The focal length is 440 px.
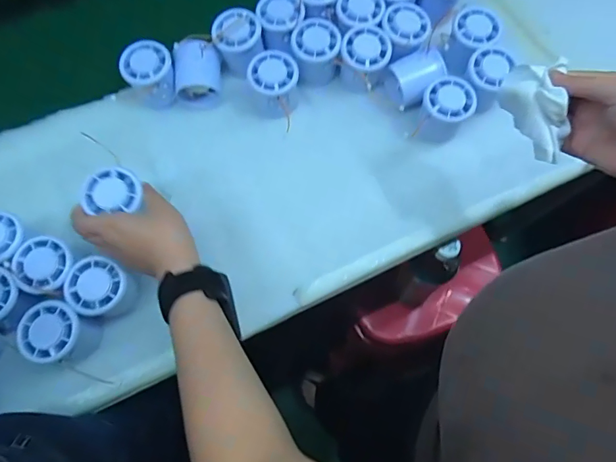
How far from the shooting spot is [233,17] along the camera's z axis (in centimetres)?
50.5

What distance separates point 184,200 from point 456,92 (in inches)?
12.97

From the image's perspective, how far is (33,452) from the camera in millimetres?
339

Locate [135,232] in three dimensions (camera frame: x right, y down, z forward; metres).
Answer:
(-0.151, 0.001, 0.384)

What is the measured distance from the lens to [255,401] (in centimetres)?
32.7

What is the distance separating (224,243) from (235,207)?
44mm

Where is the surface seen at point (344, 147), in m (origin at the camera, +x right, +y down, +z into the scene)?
(0.044, -0.101, 0.533)

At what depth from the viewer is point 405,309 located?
0.73 metres

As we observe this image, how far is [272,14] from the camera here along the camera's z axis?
0.51m

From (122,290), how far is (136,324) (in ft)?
0.18

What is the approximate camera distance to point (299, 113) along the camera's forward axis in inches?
20.97

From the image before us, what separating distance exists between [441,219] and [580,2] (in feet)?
1.28

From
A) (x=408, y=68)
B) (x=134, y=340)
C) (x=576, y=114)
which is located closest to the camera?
(x=576, y=114)

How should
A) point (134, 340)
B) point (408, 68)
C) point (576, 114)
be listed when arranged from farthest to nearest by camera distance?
point (408, 68) > point (134, 340) > point (576, 114)

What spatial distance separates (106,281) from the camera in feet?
1.39

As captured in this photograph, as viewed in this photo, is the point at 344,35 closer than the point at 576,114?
No

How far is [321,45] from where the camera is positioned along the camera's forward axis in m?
0.50

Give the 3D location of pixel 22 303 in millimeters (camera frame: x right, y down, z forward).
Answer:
(-273, 69, 420)

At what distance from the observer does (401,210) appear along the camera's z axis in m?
0.51

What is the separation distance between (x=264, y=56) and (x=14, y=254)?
12.96 inches

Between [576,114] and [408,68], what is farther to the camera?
[408,68]

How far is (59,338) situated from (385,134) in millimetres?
407
